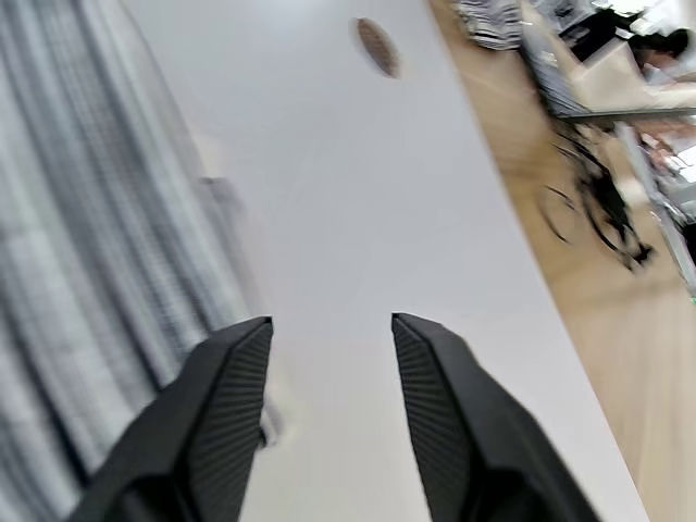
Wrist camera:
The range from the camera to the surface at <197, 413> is 6 centimetres.
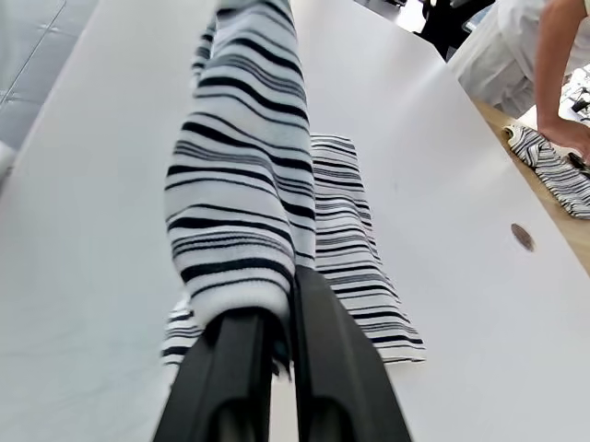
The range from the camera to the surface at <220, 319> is 7 centimetres.
